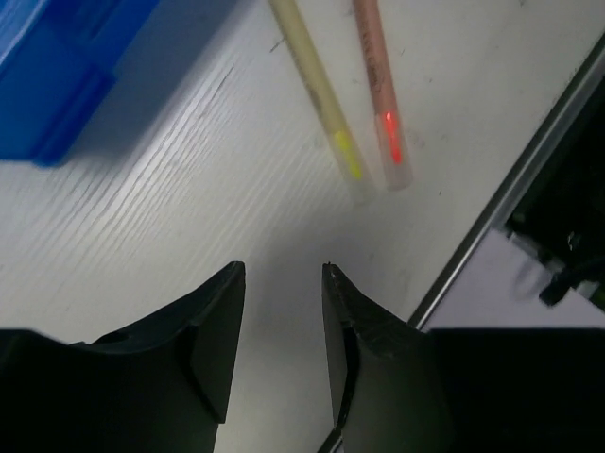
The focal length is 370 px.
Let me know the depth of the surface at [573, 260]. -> I'd estimate 219 millimetres.
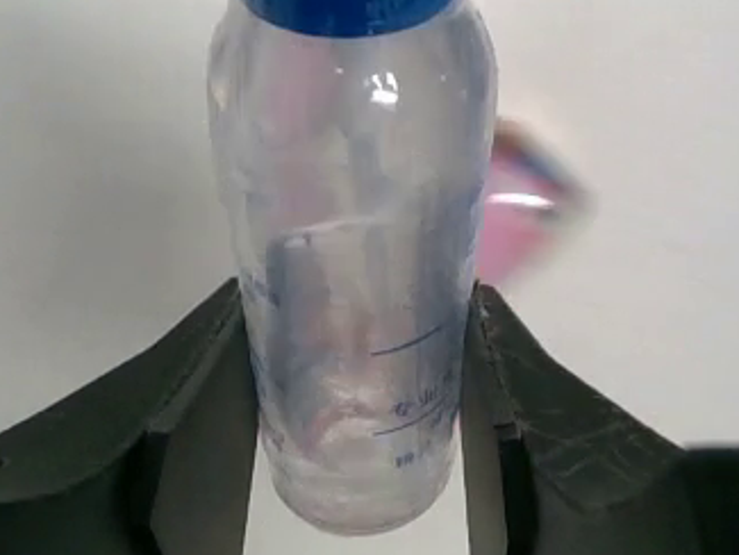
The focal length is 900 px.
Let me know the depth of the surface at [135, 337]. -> I'd estimate 322 millimetres.
